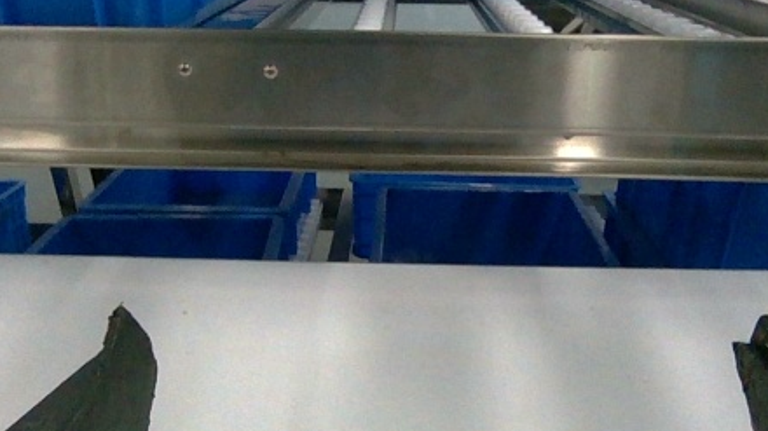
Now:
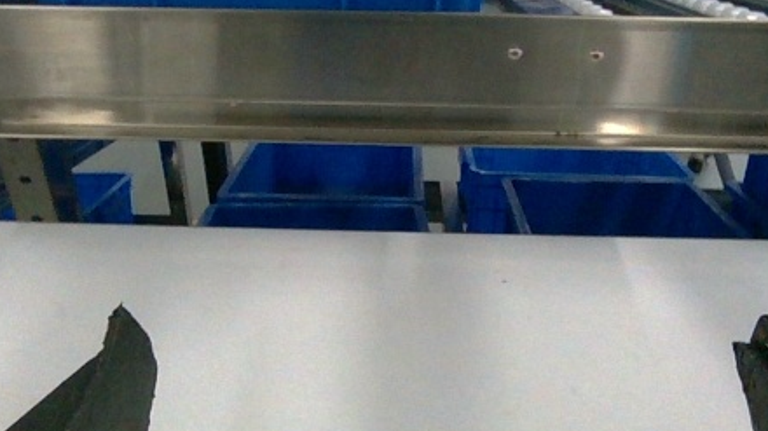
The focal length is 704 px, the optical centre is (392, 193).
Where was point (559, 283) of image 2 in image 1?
[250, 313]
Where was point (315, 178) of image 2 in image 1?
[217, 185]
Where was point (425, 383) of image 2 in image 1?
hidden
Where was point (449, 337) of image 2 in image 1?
hidden
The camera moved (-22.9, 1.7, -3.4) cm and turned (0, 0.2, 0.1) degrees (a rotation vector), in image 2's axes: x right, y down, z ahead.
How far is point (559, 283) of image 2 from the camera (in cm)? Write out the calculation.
Same point in image 1: (250, 313)
Lens distortion: small
With the camera's turn undone = (250, 313) rotated by (0, -0.2, -0.1) degrees = (248, 313)
Disparity in x = 248 - 559 = -311 px
Pixels from centre = 248 - 392 = -144 px
Depth = (focal length * move right - pixels from centre * move ahead) / disparity = (704 * (-22.9) - (-144) * (-3.4)) / (-311) = (-16121.6 - 489.6) / (-311) = -16611.2 / (-311) = 53.4 cm
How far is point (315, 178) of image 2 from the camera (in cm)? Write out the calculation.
Same point in image 1: (217, 185)
Lens distortion: small
With the camera's turn undone = (217, 185) rotated by (0, -0.2, -0.1) degrees = (214, 185)
Disparity in x = 214 - 315 = -101 px
Pixels from centre = 214 - 392 = -178 px
Depth = (focal length * move right - pixels from centre * move ahead) / disparity = (704 * (-22.9) - (-178) * (-3.4)) / (-101) = (-16121.6 - 605.2) / (-101) = -16726.8 / (-101) = 165.6 cm
